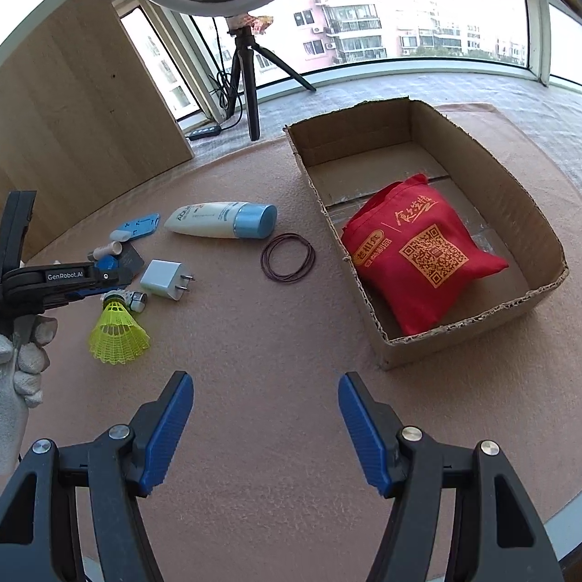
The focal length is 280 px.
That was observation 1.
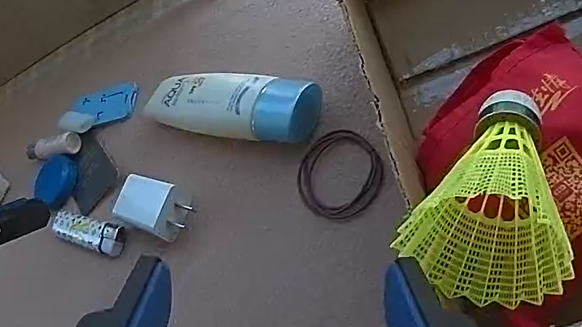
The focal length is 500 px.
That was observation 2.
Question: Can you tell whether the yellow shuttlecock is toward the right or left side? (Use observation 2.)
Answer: right

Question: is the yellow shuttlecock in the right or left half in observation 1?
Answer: left

